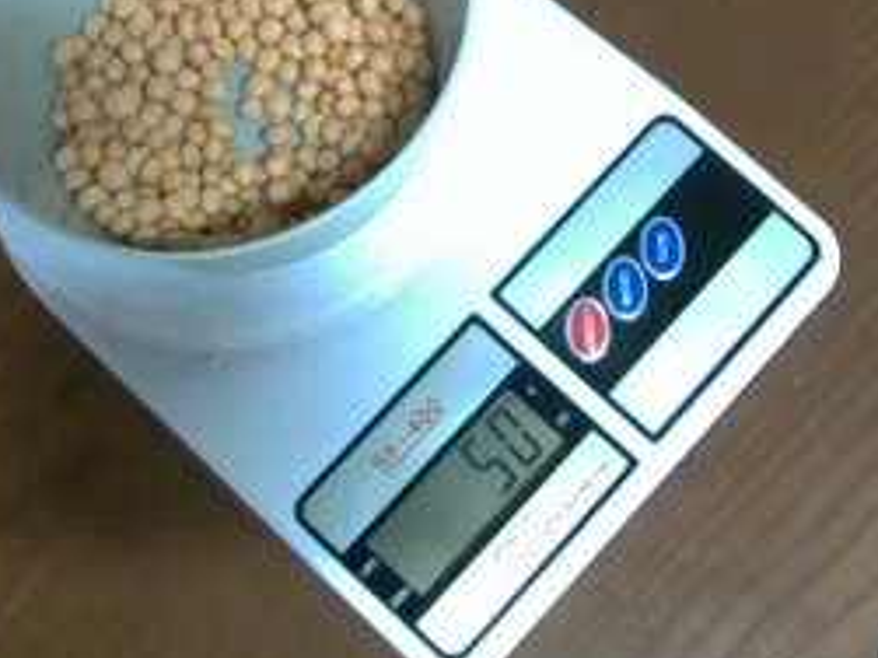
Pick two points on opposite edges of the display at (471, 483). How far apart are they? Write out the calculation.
Actual span ≈ 5.2 cm
Edges: (392, 566), (538, 415)
Span in pixels = √((538 - 392)² + (566 - 415)²) = 210 px
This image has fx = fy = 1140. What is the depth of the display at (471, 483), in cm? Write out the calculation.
Depth = focal length · actual span / span in pixels = 1140 · 5.2 / 210 = 28.2 cm
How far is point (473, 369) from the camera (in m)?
0.28
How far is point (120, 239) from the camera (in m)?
0.28
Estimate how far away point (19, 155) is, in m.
0.26
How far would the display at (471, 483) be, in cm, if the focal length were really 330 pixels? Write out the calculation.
Depth = focal length · actual span / span in pixels = 330 · 5.2 / 210 = 8.2 cm
